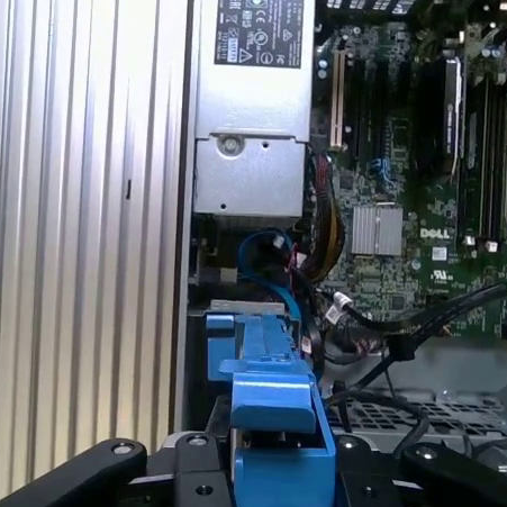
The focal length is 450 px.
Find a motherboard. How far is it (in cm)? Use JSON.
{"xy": [453, 135], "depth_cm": 32.3}
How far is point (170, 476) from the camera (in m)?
0.104
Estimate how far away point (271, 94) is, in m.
0.252
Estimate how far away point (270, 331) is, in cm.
20.1
